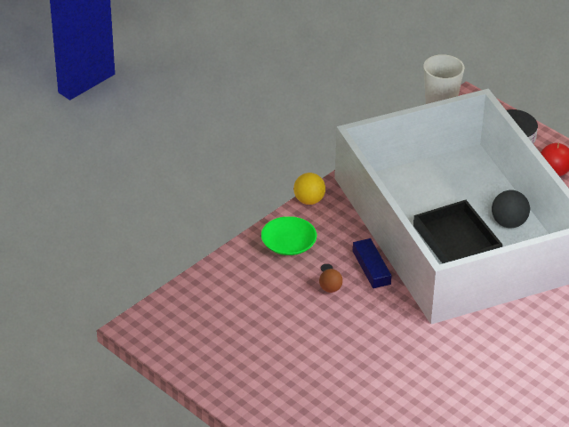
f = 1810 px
<question>So how far is the ball at pixel column 309, row 189 from the cup at pixel column 442, row 77? Answer in a sentence.</question>
<answer>The real-world distance between the ball at pixel column 309, row 189 and the cup at pixel column 442, row 77 is approximately 40 cm.</answer>
<question>does the block at pixel column 372, row 263 sit further than 200 cm away from the lens</question>
<answer>yep</answer>
<question>How far off is the ball at pixel column 309, row 189 from whoever took this picture? Answer in a sentence.</question>
<answer>In camera coordinates, the ball at pixel column 309, row 189 has a depth of 317 cm.</answer>
<question>Quick one: depth of the bowl at pixel column 289, row 235? Answer in a sentence.</question>
<answer>From the lens, the bowl at pixel column 289, row 235 is about 314 cm away.</answer>
